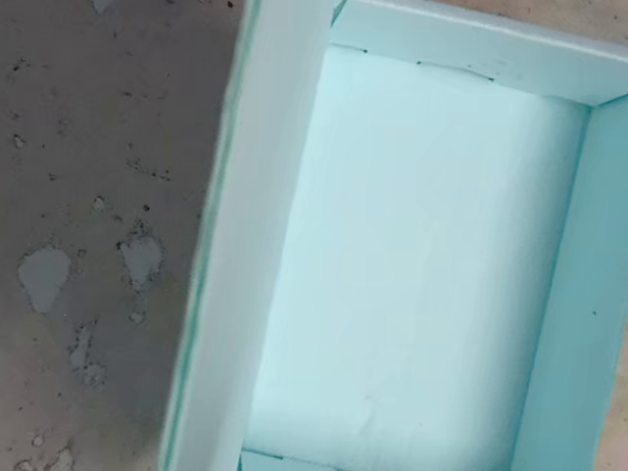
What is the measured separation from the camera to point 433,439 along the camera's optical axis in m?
0.257

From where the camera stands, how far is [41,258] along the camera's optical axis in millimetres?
226

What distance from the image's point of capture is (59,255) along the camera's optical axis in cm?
22.8

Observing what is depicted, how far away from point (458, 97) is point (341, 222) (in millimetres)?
65

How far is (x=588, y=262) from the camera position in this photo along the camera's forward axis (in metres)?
0.255

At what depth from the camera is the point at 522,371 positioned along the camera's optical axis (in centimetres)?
26.7

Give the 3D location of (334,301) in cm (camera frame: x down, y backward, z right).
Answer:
(2.4, -25.1, 0.5)

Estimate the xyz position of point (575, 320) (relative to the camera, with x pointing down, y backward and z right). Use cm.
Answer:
(2.9, -25.3, 8.9)

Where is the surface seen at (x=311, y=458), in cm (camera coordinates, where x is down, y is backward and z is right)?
(7.7, -24.6, -0.3)

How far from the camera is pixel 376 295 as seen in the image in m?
0.255

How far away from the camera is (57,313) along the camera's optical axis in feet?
0.742

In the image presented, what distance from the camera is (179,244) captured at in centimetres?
24.0

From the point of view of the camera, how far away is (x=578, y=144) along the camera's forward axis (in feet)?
0.904
